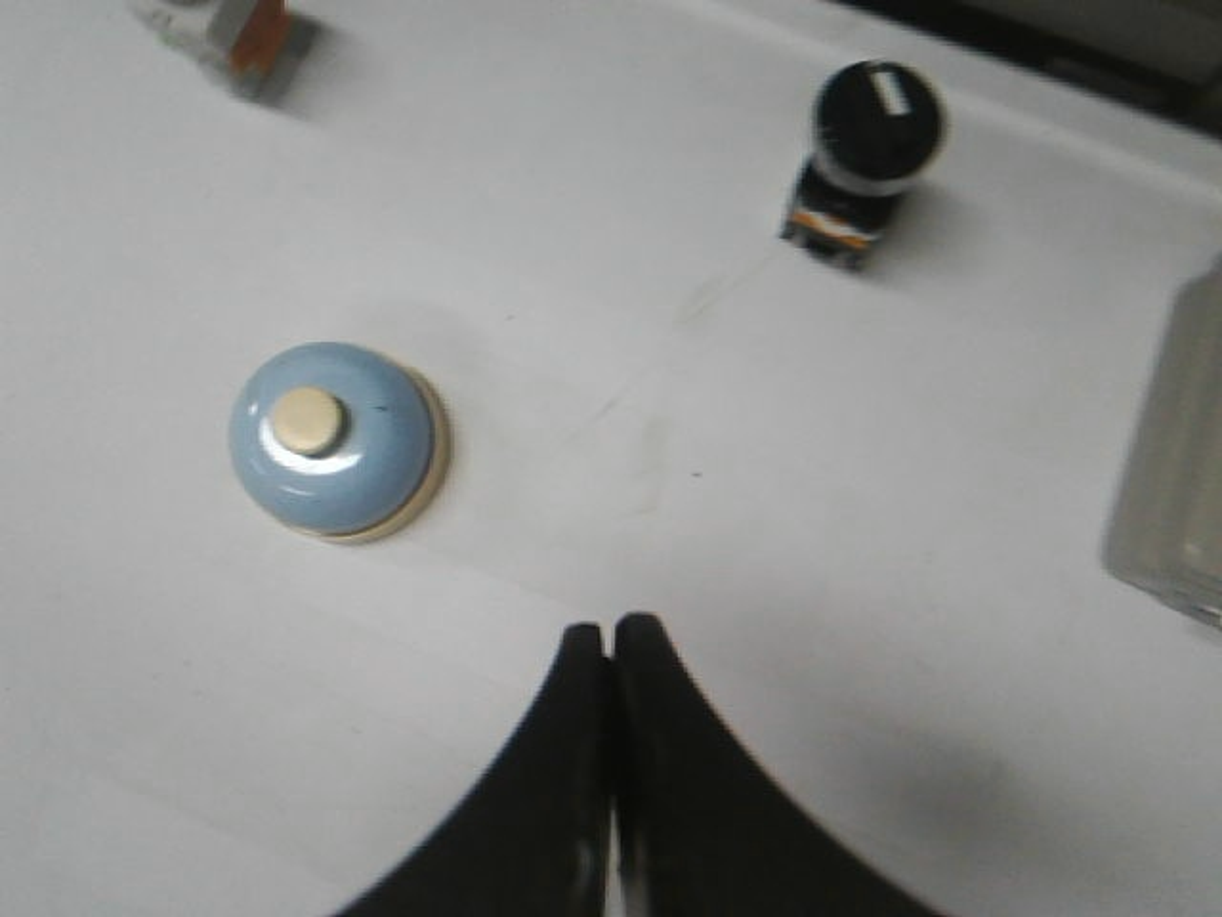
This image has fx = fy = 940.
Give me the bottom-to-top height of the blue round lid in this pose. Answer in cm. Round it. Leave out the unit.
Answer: 4
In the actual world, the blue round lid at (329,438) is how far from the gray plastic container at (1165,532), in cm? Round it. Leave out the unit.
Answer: 23
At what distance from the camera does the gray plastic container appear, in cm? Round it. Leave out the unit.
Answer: 26
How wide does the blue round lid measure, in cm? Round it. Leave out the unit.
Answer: 6
